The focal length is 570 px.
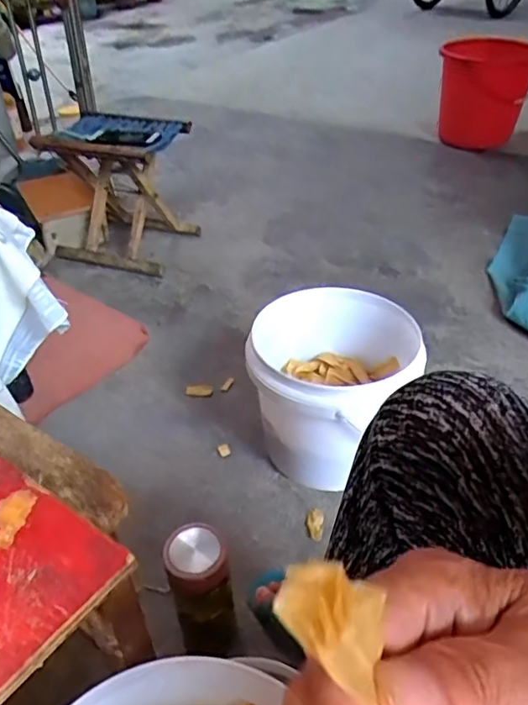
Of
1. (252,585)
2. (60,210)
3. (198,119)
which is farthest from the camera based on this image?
(198,119)

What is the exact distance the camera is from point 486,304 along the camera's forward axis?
1287 millimetres

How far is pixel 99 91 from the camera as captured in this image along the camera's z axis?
2321 millimetres

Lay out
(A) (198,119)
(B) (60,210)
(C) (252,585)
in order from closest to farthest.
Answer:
(C) (252,585) → (B) (60,210) → (A) (198,119)

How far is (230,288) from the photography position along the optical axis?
4.355 feet

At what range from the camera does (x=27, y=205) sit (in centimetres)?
145.3

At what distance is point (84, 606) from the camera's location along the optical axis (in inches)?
11.23

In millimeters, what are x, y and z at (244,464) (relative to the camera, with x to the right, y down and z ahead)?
(-31, 181, 919)

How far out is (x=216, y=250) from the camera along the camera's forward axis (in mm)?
1433

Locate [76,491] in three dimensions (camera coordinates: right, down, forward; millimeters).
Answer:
(-118, 88, 354)

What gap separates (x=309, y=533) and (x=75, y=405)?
471mm

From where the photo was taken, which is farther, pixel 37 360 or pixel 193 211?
pixel 193 211

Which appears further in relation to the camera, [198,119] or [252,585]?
[198,119]

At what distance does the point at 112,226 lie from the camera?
5.027 feet

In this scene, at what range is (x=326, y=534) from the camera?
81.8cm

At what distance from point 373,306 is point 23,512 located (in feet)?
2.234

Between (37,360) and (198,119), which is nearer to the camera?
(37,360)

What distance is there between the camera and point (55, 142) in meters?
1.258

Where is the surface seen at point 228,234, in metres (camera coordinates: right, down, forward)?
(-0.093, -0.308, 1.494)

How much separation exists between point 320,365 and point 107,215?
823 millimetres

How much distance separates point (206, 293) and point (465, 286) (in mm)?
596

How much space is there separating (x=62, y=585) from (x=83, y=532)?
32 mm

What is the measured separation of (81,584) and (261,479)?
2.028 feet
